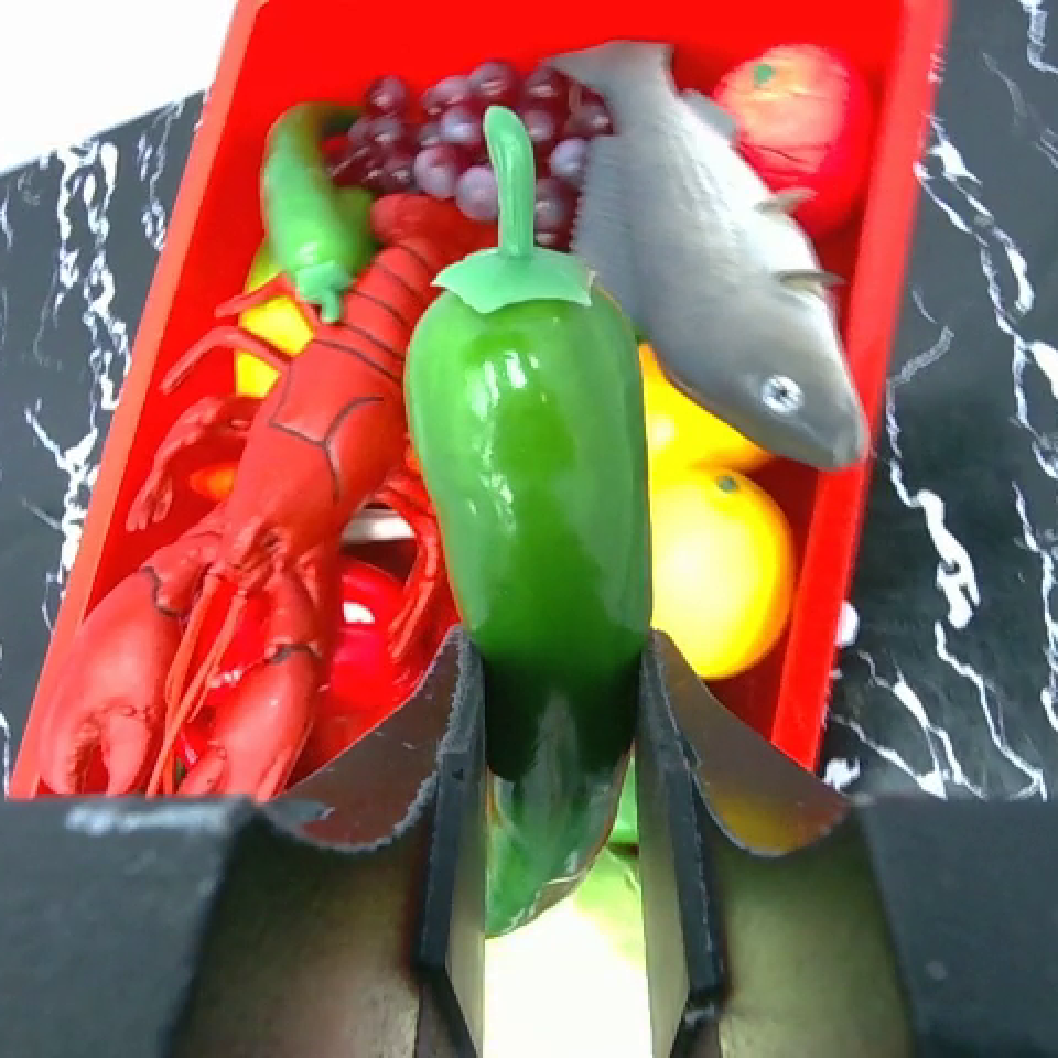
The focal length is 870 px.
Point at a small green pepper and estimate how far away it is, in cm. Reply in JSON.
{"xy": [521, 358], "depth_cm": 10.7}
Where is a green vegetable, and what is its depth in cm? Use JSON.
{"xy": [316, 221], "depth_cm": 32.2}
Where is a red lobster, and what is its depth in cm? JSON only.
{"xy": [320, 439], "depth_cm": 30.6}
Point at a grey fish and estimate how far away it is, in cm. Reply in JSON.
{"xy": [704, 254], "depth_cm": 27.9}
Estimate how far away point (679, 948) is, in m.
0.08
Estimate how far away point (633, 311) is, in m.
0.30
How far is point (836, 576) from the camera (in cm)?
26.7
